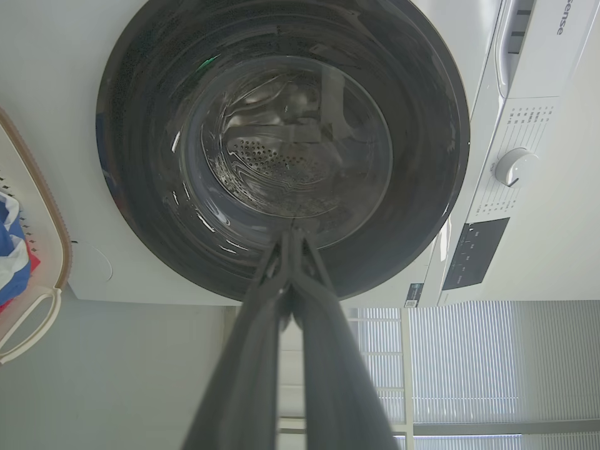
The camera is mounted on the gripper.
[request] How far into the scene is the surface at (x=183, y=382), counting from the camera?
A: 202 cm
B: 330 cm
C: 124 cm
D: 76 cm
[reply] C
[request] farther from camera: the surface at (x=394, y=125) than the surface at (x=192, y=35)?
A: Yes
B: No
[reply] A
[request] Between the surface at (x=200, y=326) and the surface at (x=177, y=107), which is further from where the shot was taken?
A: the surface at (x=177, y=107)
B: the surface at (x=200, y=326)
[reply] B
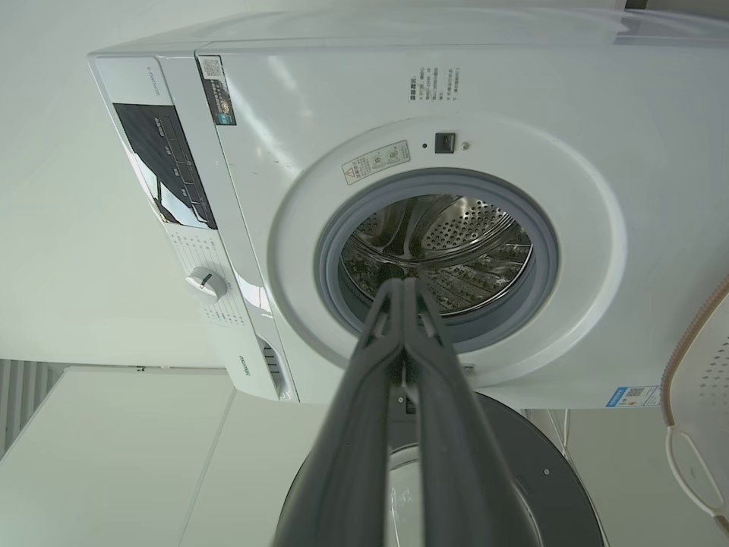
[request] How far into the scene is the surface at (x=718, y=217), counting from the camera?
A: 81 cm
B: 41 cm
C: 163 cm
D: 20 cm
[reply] B
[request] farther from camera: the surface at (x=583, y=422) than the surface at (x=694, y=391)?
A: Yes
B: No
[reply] A
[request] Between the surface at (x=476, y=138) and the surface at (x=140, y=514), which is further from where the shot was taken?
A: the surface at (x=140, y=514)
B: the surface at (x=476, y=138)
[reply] A
